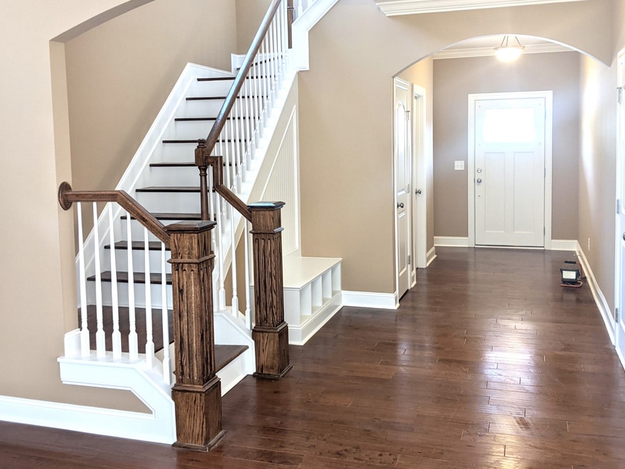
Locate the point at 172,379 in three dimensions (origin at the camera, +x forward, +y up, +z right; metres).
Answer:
(3.32, -0.74, -0.71)

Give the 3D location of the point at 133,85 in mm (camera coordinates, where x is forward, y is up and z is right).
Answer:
(5476, 1250, -1495)

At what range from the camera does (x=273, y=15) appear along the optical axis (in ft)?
18.4

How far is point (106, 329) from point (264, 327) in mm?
967

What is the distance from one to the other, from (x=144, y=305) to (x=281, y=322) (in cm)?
101

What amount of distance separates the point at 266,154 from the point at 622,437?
10.6ft

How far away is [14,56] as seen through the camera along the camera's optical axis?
3346 mm

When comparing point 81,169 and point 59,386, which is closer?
point 59,386

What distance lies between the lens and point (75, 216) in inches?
190

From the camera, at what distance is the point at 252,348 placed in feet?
13.6

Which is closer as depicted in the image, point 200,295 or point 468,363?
point 200,295

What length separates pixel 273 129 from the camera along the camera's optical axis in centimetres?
540

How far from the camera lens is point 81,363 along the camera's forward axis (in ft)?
11.0

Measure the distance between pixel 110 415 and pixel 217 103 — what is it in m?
3.47

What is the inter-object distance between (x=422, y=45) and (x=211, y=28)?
97.1 inches

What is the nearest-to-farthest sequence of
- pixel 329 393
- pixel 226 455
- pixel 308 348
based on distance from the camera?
pixel 226 455, pixel 329 393, pixel 308 348

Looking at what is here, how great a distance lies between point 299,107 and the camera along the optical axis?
5945 mm

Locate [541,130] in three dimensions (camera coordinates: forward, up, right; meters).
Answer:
(8.75, 1.38, 3.06)

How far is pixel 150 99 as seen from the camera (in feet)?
18.7

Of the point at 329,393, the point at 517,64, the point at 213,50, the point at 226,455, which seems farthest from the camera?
the point at 517,64

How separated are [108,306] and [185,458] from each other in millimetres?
1817

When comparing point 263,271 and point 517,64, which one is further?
point 517,64

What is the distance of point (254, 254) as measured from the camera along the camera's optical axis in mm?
4099
